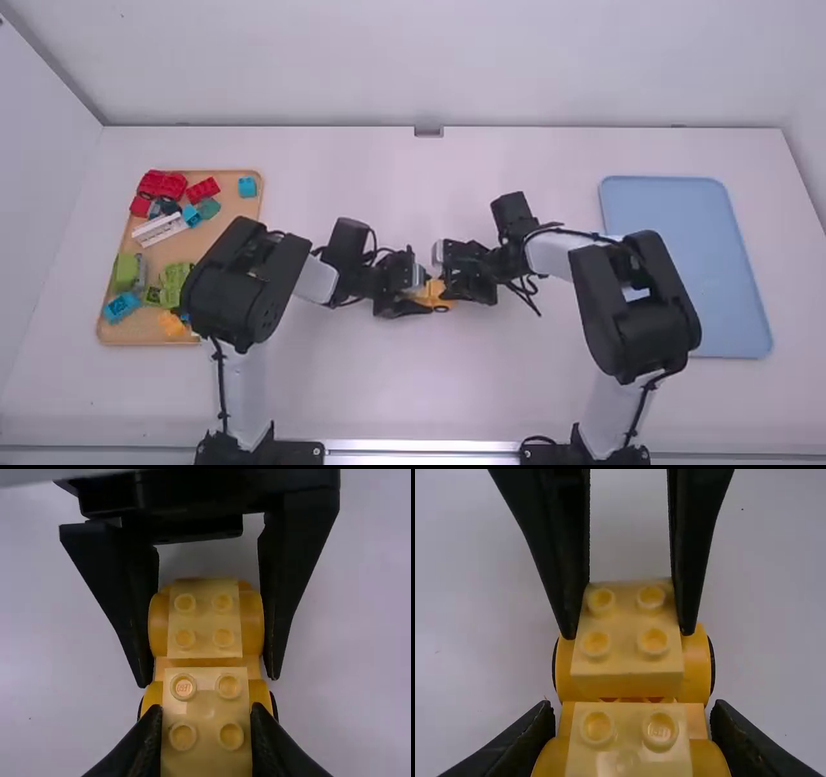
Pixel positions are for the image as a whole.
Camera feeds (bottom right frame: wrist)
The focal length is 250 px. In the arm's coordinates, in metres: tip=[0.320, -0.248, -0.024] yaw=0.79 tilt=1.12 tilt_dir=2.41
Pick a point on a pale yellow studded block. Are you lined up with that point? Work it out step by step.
Pale yellow studded block: at (628, 751)
Where the gripper would land if it went straight down: (627, 716)
Error right in the image ~ 0.003 m
Error up in the image ~ -0.018 m
Image right, in the arm's axes = (cos(yaw), sin(yaw)) = (cos(0.79), sin(0.79)) = (0.704, 0.710)
Image up, in the arm's axes = (-sin(yaw), cos(yaw)) = (-0.710, 0.704)
Move = error right * image right + error up * image up = 0.003 * (0.704, 0.710) + (-0.018) * (-0.710, 0.704) = (0.015, -0.011) m
Target = tip + move = (0.320, -0.248) + (0.015, -0.011) = (0.335, -0.259) m
Distance to move = sqrt(0.015**2 + (-0.011)**2) = 0.019 m
Lined up (within 0.02 m)? 0.019 < 0.02, so yes
